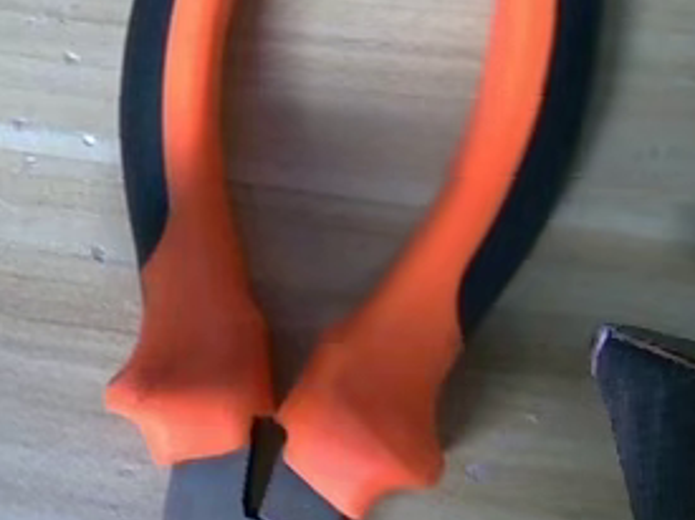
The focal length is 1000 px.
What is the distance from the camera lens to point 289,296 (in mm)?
137

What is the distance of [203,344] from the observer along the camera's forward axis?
0.12 m

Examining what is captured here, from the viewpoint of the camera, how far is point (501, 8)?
0.424ft

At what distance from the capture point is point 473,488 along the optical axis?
0.438 feet

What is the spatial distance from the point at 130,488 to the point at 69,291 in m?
0.03

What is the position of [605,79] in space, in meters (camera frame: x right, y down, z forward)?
(0.033, -0.023, 0.139)

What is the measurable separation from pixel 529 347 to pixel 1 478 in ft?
0.25

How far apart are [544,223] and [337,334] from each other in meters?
0.03

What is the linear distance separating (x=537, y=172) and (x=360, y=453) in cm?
4.0

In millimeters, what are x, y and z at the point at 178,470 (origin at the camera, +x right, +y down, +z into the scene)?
(-21, 27, 123)

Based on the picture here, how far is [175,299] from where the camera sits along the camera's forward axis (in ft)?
0.41

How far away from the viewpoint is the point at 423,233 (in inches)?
4.95

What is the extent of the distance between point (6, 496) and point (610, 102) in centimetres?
9.8

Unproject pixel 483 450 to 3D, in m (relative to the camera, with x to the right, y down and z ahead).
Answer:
(0.017, 0.025, 0.134)

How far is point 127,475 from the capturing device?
13.6 cm

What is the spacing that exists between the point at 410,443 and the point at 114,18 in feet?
0.24

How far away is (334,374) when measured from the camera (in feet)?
0.40

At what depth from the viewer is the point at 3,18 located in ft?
0.47
